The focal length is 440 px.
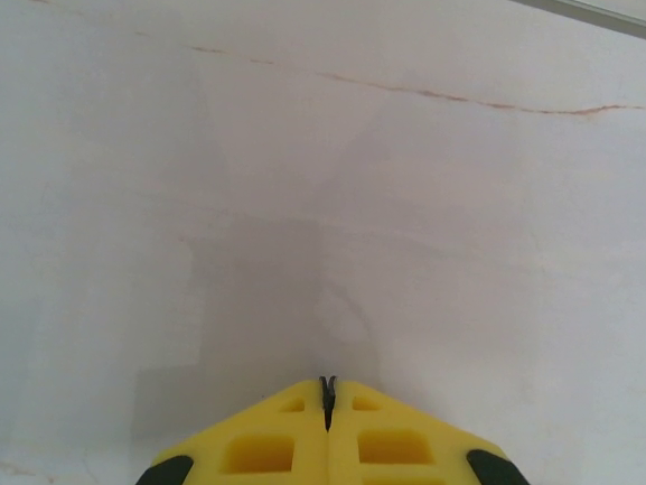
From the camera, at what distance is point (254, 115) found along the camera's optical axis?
102 mm

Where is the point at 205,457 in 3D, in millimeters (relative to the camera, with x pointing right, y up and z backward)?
(-17, -31, -63)

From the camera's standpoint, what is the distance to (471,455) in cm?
6.2

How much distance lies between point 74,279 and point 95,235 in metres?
0.01

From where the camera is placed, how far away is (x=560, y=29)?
0.12 metres

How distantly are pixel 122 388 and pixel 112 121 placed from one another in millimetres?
59

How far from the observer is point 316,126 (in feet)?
0.34

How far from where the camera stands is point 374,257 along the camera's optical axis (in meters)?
0.10

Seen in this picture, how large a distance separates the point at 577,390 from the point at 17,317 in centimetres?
13.2

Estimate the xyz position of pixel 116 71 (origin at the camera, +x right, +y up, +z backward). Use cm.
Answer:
(-4.6, 3.8, -9.8)

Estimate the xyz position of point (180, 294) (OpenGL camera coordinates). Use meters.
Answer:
(-0.032, -0.011, -0.098)

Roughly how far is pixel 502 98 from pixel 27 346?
0.12 meters

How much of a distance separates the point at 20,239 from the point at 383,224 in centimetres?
8.0

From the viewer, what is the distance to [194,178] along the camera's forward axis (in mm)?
99

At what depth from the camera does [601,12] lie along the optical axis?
11.8 cm

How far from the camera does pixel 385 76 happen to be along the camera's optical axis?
10.7 cm

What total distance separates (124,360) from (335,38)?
88 mm

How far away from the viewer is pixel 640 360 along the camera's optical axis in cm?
11.4

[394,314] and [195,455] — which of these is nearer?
[195,455]

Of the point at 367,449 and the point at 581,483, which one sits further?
the point at 581,483
